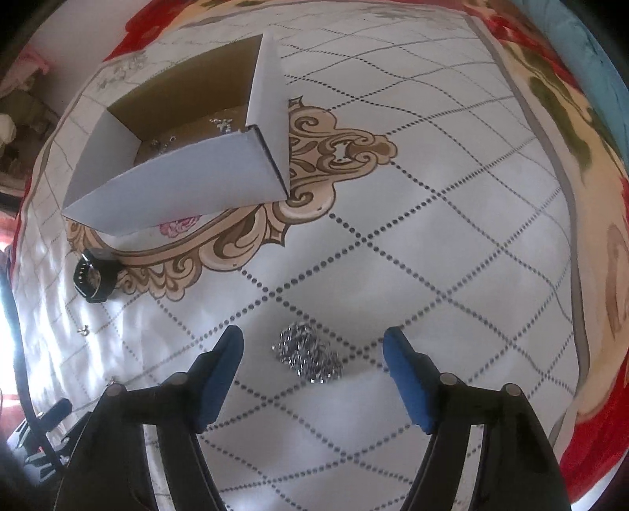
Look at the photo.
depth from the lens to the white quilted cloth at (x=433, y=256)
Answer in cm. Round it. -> ~14 centimeters
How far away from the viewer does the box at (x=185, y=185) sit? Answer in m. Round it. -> ~0.12 meters
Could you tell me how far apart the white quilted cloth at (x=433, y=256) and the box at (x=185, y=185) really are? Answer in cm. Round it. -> ~15 centimeters
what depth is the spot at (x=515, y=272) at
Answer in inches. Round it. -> ~5 inches
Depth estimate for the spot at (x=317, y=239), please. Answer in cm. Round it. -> ~14 centimeters
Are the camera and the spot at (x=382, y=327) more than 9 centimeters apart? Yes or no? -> yes
